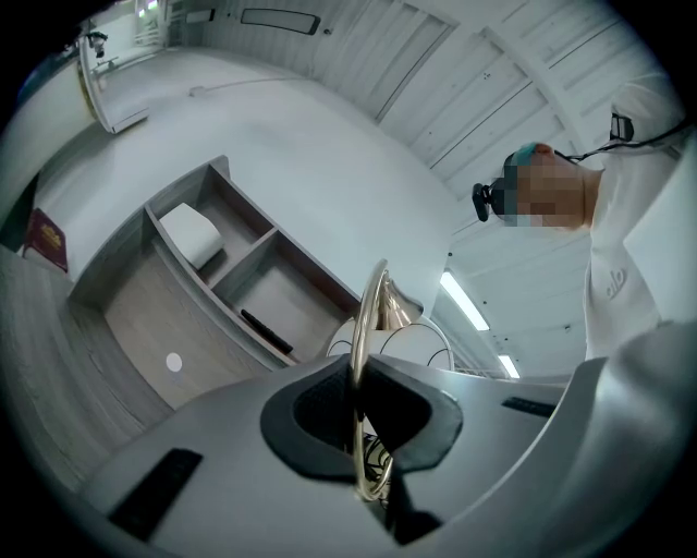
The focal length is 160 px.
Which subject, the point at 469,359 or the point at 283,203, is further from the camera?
the point at 469,359

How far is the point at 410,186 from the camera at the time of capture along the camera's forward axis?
1007 mm

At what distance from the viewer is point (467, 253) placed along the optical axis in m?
1.851

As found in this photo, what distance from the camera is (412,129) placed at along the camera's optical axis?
1.193 metres

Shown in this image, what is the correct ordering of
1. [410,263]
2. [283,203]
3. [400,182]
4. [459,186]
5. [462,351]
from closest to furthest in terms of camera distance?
[283,203], [410,263], [400,182], [459,186], [462,351]

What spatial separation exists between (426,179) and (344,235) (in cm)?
108.8

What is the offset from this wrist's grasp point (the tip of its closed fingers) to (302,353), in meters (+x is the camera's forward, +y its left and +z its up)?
(0.329, 0.148, -0.170)

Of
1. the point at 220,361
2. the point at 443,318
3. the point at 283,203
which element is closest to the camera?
the point at 220,361

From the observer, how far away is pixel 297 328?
457 millimetres

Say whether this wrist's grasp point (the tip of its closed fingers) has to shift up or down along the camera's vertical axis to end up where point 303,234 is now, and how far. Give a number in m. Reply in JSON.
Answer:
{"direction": "up", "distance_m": 0.201}

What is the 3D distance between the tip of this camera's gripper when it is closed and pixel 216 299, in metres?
0.323

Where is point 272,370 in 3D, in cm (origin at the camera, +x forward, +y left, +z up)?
(38.2, 20.9, -25.1)

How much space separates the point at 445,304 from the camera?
108.25 inches

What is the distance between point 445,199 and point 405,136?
0.763 metres

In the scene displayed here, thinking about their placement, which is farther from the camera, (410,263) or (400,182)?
(400,182)

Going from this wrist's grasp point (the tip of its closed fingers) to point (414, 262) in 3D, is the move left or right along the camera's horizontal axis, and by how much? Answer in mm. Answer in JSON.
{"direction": "right", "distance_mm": 310}

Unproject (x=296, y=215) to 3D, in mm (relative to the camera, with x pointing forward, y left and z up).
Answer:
(568, 198, 226)

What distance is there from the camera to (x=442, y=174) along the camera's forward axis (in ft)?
4.598

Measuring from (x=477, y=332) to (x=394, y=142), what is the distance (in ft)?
11.662

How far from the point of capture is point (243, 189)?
19.62 inches

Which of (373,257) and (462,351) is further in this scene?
(462,351)

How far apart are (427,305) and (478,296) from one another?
222.3cm

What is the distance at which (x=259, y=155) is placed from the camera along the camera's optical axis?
1.851ft

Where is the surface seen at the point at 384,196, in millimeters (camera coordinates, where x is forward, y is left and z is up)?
(835, -187, 437)

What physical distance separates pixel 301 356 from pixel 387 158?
4.194ft

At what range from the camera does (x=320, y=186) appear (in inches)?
25.85

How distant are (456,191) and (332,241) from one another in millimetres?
1635
